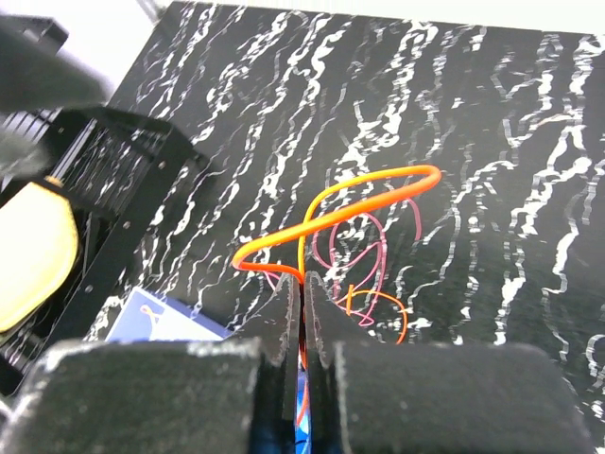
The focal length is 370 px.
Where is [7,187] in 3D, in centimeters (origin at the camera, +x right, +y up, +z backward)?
(-48.9, 7.1, -59.8)

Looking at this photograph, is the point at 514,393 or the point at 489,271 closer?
the point at 514,393

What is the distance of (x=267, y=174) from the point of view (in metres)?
0.526

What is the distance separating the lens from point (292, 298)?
118 millimetres

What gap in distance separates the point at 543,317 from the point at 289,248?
0.948ft

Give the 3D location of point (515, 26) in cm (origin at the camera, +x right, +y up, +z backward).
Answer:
(28.0, 27.3, -49.0)

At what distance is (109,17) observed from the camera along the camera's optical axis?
697mm

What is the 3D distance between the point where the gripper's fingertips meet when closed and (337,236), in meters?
0.317

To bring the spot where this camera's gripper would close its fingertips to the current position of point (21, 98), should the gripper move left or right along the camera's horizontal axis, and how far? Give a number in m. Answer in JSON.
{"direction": "left", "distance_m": 0.146}

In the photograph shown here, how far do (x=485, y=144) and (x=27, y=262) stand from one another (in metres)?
0.644

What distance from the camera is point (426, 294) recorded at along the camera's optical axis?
1.344 feet

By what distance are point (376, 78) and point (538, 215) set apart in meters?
0.282

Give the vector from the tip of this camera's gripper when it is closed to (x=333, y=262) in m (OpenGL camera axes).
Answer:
(0.035, -0.019, -0.304)

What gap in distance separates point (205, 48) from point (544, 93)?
53.9 cm

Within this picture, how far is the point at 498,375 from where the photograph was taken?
3.3 cm

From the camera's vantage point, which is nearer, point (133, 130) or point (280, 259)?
point (280, 259)

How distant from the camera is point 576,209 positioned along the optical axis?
39.5 cm

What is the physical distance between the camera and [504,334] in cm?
37.5

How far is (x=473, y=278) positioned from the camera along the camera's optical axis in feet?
1.317

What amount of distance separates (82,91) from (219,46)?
1.708 feet

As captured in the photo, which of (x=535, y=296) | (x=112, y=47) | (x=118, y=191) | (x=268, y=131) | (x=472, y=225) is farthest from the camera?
(x=112, y=47)

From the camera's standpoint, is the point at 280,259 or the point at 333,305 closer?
the point at 333,305

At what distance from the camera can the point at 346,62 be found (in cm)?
55.3

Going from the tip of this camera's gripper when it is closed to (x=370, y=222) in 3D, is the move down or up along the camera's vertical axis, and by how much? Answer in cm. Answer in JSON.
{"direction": "up", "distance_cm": 3.0}

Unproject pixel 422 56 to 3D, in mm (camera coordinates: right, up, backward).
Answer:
(163, 247, -519)

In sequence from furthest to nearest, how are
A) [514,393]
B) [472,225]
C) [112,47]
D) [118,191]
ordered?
1. [112,47]
2. [118,191]
3. [472,225]
4. [514,393]

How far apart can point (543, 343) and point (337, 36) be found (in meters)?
0.504
